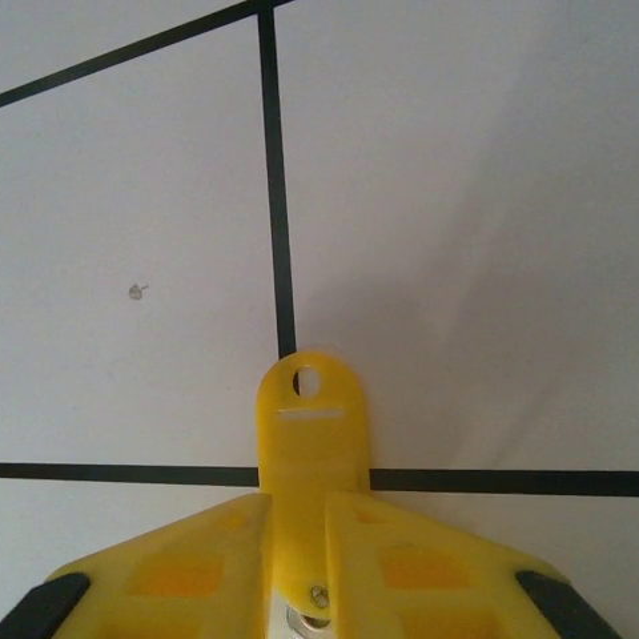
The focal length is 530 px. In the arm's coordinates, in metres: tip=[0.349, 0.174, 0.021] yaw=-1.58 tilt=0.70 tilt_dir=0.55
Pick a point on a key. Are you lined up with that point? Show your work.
Key: at (312, 426)
Going straight down, the gripper lands at: (311, 512)
Error right in the image: about 0.000 m
Error up in the image: about 0.016 m
Image right, in the arm's axes = (cos(yaw), sin(yaw)) = (cos(-1.58), sin(-1.58)) = (-0.009, -1.000)
Image up, in the arm's axes = (-sin(yaw), cos(yaw)) = (1.000, -0.009)
Move = error right * image right + error up * image up = 0.000 * (-0.009, -1.000) + 0.016 * (1.000, -0.009) = (0.016, 0.000) m
New position = tip + move = (0.349, 0.174) + (0.016, 0.000) = (0.365, 0.174) m
Length of the move = sqrt(0.016^2 + 0.000^2) = 0.016 m
Lined up (within 0.02 m)? 0.016 < 0.02, so yes
